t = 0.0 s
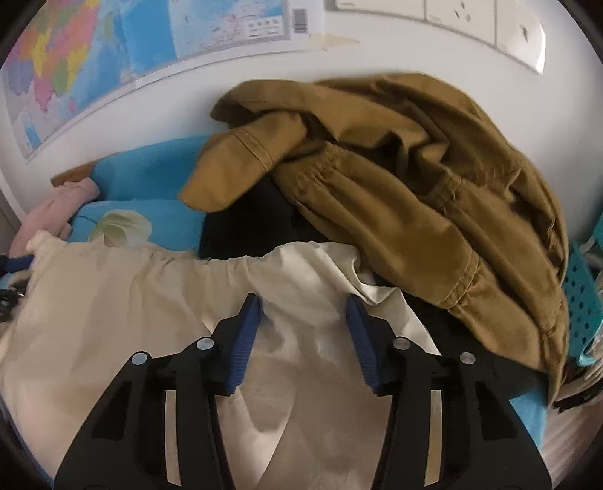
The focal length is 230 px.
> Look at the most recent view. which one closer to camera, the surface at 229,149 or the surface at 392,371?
surface at 392,371
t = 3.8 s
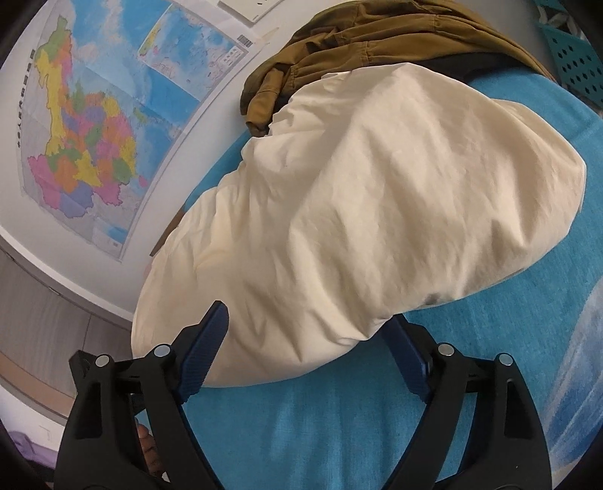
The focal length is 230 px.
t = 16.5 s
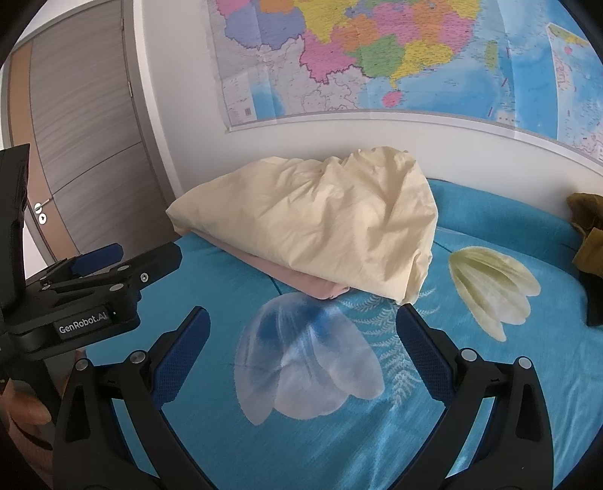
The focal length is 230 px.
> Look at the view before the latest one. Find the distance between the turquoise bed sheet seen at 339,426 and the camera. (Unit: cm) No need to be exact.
11
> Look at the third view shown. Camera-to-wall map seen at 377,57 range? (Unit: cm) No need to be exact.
21
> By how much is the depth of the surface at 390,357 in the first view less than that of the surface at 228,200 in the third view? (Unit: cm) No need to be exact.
21
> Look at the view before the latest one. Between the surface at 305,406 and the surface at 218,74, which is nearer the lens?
surface at 305,406
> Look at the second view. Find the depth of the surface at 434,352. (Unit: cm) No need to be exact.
7
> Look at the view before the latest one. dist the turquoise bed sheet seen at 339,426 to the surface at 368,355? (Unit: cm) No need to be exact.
5
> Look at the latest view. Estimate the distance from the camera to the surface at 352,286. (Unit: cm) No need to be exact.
19
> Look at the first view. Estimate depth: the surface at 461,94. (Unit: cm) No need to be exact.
13
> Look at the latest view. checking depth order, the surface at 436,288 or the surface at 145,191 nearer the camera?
surface at 436,288
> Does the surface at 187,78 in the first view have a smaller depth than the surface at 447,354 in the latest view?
no
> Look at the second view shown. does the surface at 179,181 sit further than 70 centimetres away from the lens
no
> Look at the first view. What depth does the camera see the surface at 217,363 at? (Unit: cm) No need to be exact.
7
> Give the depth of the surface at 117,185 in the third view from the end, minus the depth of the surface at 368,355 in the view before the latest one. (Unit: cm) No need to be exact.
15
